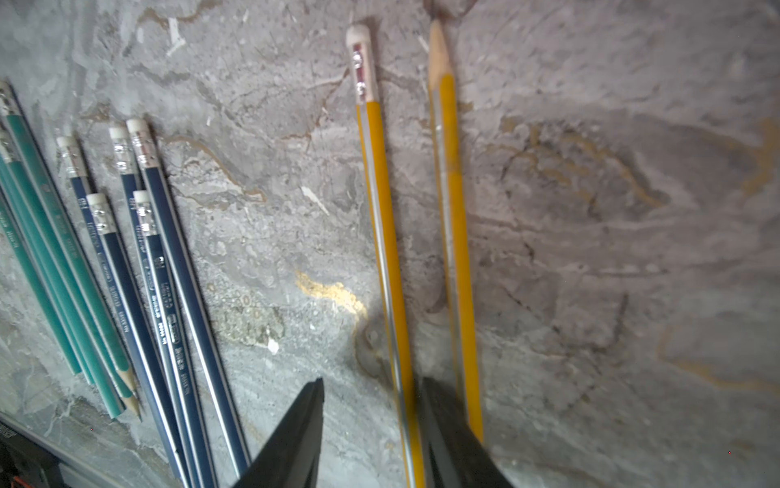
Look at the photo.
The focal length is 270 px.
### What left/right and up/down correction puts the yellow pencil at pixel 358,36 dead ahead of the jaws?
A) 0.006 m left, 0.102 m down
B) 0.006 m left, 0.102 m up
B)

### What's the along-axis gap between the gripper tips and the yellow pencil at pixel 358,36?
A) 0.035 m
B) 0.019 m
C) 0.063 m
A)

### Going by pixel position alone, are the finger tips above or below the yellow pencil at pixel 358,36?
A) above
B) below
B)

